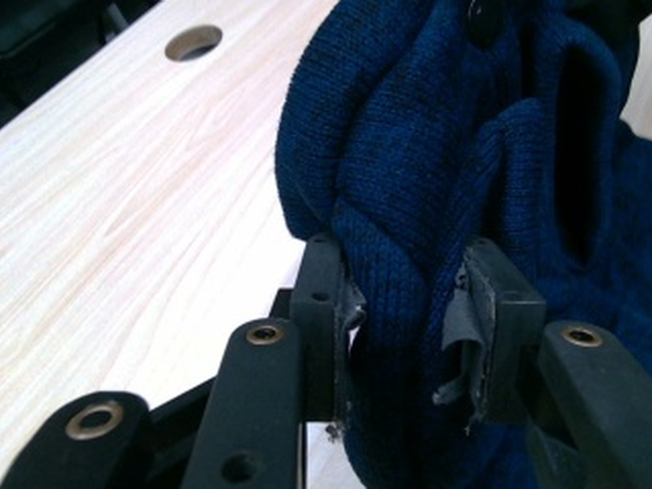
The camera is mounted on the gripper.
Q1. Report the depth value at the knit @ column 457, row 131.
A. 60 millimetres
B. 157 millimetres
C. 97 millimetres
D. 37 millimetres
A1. C. 97 millimetres

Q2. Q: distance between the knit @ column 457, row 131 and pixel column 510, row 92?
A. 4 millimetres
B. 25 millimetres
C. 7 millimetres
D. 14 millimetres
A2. B. 25 millimetres

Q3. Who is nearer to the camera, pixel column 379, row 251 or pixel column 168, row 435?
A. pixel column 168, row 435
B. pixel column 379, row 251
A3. A. pixel column 168, row 435

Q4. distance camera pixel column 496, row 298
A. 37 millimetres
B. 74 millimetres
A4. B. 74 millimetres

